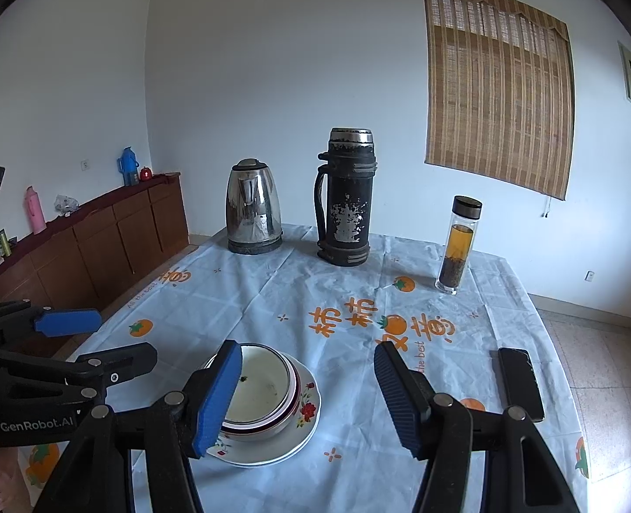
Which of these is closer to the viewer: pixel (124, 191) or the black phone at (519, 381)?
The black phone at (519, 381), by the look of it.
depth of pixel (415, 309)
Roughly 51.4 cm.
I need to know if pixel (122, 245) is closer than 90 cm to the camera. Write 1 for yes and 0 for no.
0
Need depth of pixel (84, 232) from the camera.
Looks like 138.7 cm.
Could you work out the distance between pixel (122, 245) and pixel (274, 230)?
My estimate is 176.9 cm.
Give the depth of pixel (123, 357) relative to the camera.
The camera is 10.6 cm from pixel (123, 357).
